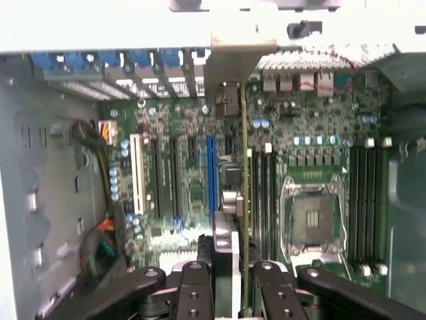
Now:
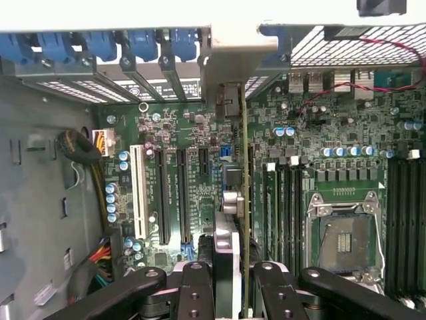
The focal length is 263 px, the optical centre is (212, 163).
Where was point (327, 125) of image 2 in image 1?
[297, 118]
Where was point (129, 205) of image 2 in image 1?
[129, 186]
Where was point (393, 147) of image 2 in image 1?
[354, 137]
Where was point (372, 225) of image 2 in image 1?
[336, 203]
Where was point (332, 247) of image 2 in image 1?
[302, 222]
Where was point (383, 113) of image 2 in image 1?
[346, 107]
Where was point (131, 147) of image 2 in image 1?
[131, 136]
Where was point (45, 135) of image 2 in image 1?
[63, 124]
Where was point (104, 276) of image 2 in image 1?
[109, 243]
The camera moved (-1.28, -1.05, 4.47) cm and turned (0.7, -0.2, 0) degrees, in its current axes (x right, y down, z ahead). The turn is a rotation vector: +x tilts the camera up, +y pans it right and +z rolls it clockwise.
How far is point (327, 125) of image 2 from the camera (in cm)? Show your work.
In image 1: (297, 118)
Lens distortion: small
Without the rotation = (297, 118) rotated by (-0.7, 0.2, 0) degrees = (298, 121)
Parallax in x = 298 - 327 = -29 px
Pixels from centre = 298 - 212 = 86 px
Depth = (focal length * move right - pixels from centre * move ahead) / parallax = (263 * (-1.28) - 86 * 4.47) / (-29) = (-336.64 - 384.42) / (-29) = -721.06 / (-29) = 24.9 cm
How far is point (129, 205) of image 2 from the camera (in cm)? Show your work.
In image 1: (129, 186)
Lens distortion: small
Without the rotation = (129, 186) rotated by (-0.7, 0.2, 0) degrees = (130, 189)
Parallax in y = 189 - 205 = -16 px
Pixels from centre = 189 - 163 = 26 px
Depth = (focal length * move down - pixels from centre * move ahead) / parallax = (263 * (-1.05) - 26 * 4.47) / (-16) = (-276.15 - 116.22) / (-16) = -392.37 / (-16) = 24.5 cm
